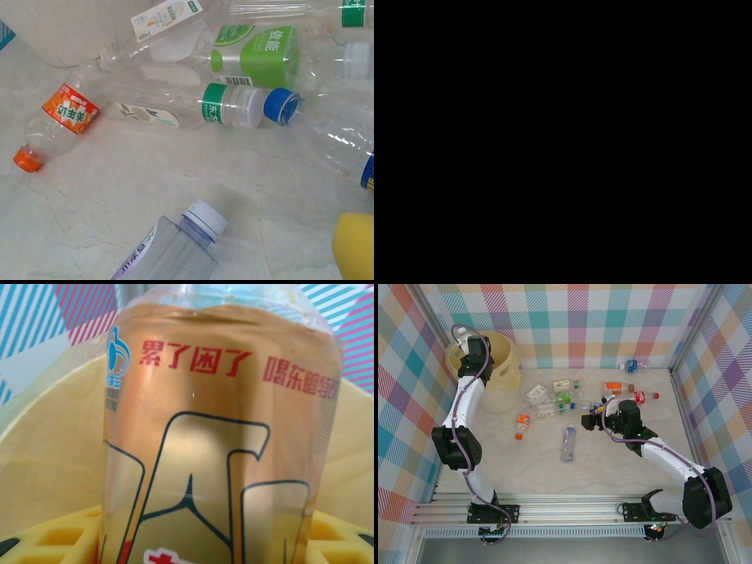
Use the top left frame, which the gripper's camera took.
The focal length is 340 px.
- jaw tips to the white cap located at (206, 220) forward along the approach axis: 5 in
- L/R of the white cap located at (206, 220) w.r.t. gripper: right
